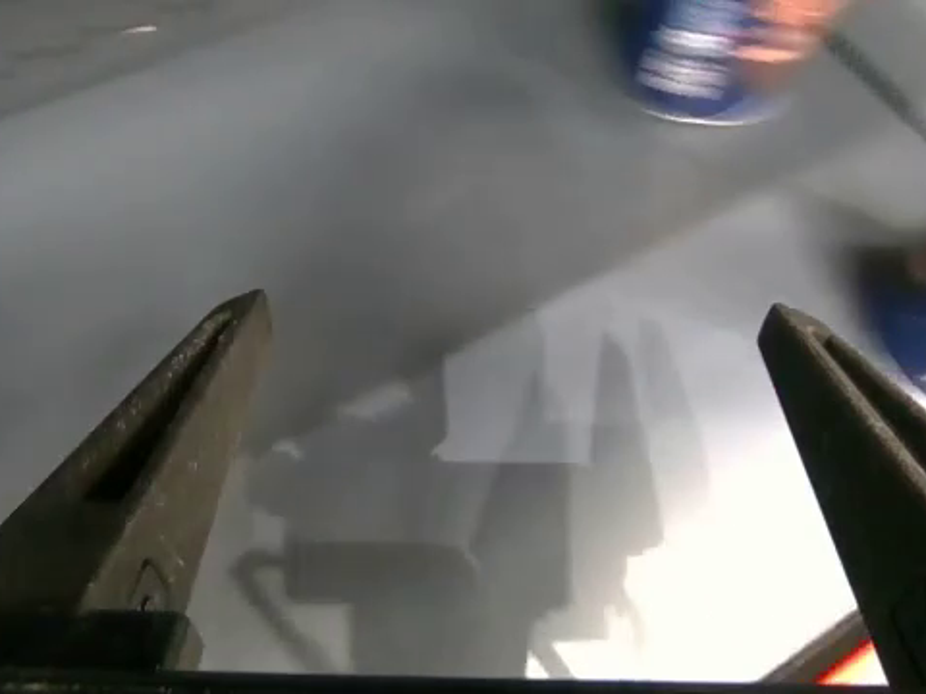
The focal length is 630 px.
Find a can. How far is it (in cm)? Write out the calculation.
Location: (716, 54)
Opposite edges: (631, 62), (799, 62)
Apparent span = 799 - 631 = 168 px
Real span ~ 6.0 cm
Distance = focal length * real span / apparent span = 630 * 6.0 / 168 = 22.5 cm
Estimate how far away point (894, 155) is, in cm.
25.0
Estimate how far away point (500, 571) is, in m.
0.18
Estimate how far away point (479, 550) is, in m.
0.18
